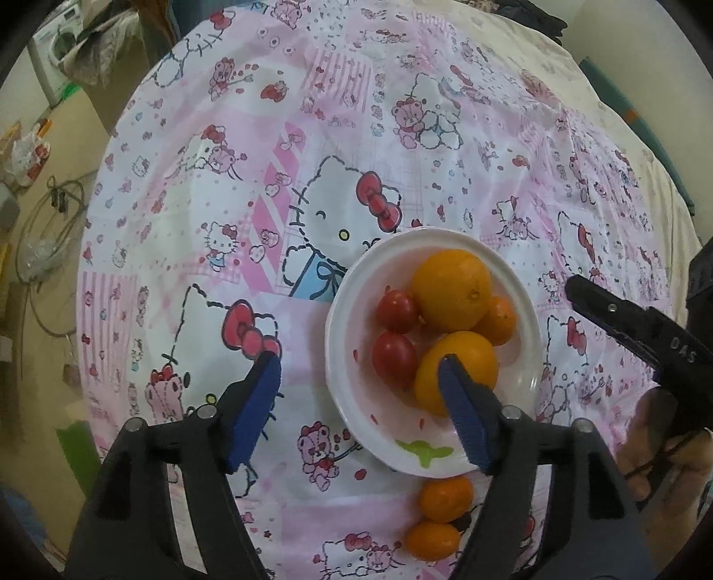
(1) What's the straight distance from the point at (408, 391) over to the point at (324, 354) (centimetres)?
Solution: 7.2 cm
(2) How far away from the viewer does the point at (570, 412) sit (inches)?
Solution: 8.7 in
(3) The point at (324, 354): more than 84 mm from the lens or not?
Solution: yes
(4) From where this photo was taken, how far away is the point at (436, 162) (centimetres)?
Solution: 25.4 cm
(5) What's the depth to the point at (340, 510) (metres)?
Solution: 0.151 m
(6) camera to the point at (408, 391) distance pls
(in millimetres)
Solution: 198 mm
